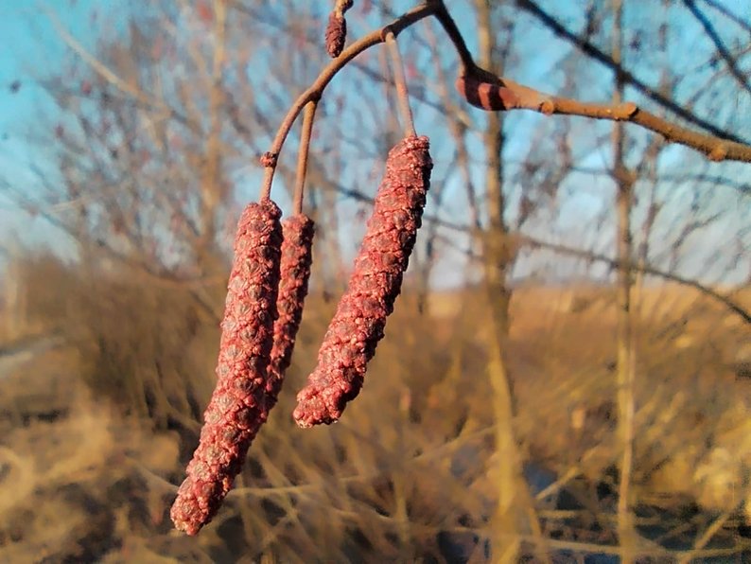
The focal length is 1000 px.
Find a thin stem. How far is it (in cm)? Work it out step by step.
Position in the image: (304, 155)
Endpoints: (296, 213), (310, 100)
Apparent size = √((310 − 296)² + (213 − 100)²) = 114 px
Physical size ≈ 1.7 cm
Distance from the camera = focal length × physical size ÷ apparent size = 1000 × 1.7 ÷ 114 = 14.9 cm
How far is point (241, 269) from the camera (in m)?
0.145
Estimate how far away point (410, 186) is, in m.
0.140
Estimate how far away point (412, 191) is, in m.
0.139
